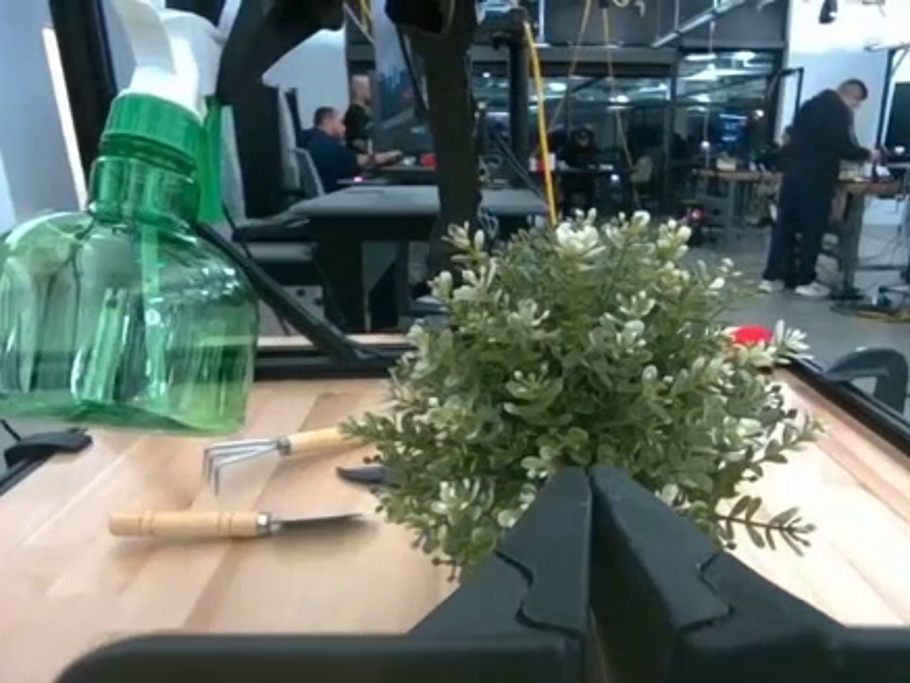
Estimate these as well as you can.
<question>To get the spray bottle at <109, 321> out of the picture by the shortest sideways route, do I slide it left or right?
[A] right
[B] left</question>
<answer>B</answer>
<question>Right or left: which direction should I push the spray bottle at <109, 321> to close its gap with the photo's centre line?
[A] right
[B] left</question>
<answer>A</answer>
